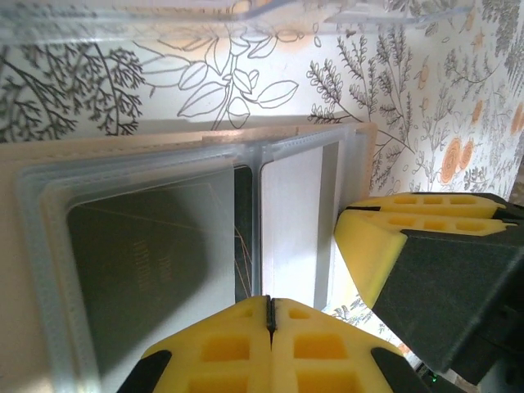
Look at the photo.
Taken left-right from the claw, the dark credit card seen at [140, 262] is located 4 cm left.
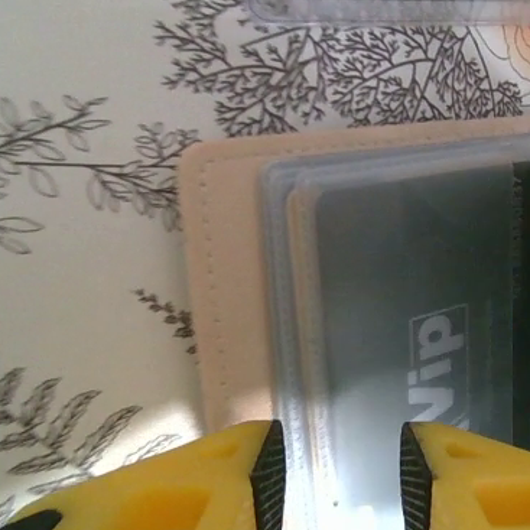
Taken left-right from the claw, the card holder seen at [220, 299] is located 2 cm left.
